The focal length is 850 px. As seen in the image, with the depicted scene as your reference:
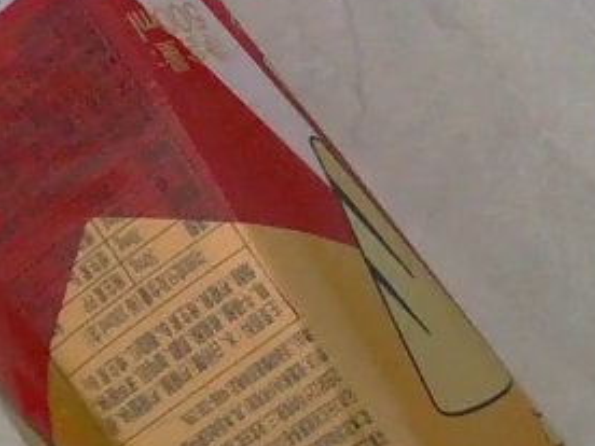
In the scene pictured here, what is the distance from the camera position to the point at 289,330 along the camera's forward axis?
10.7cm

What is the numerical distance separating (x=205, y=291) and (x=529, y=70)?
0.100m

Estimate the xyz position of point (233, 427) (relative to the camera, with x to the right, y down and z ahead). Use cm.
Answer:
(-0.8, 2.6, 10.4)

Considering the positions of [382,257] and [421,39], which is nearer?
[382,257]

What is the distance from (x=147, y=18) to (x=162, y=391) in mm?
52

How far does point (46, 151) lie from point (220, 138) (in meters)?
0.024

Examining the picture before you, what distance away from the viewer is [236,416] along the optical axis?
0.342ft

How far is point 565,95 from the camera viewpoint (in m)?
0.176

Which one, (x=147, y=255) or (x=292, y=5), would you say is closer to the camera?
(x=147, y=255)

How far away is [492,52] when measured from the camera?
18.1 centimetres

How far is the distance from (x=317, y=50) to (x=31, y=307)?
3.82 inches

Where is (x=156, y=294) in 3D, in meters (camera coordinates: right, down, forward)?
(-0.018, 0.009, 0.109)

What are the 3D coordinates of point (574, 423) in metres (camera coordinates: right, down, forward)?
(0.052, 0.038, 0.159)

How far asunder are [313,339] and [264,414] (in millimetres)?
11

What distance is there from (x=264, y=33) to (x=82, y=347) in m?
0.101

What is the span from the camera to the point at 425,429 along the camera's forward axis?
10.4 cm

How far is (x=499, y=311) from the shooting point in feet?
0.547

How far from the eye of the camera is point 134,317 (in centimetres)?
10.9

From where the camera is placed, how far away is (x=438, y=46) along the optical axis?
0.183 meters

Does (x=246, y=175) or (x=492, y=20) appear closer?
(x=246, y=175)

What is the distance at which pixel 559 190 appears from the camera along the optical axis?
6.75 inches
